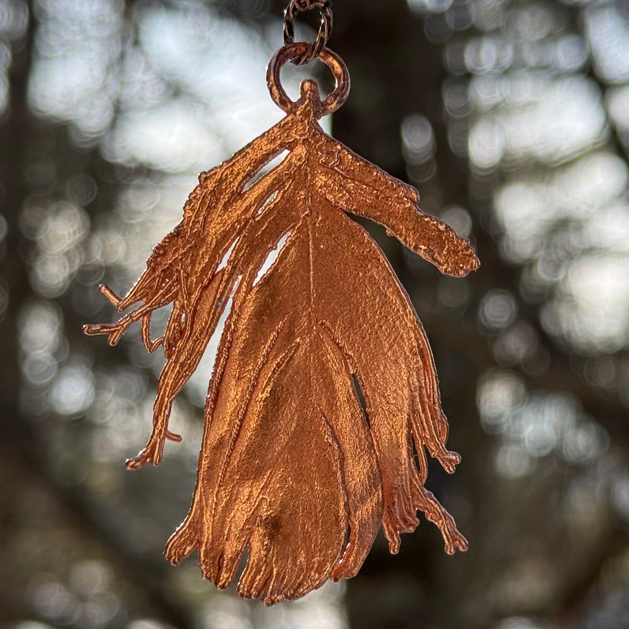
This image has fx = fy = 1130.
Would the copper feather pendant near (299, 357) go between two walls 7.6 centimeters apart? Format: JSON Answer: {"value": true}
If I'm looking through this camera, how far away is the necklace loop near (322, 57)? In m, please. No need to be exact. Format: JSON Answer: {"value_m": 0.11}
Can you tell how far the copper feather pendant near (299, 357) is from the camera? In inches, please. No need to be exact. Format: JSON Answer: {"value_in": 4}
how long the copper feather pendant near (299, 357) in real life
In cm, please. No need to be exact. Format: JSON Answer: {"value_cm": 5}
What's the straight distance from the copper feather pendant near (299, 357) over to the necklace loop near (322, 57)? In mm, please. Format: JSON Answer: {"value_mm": 29}
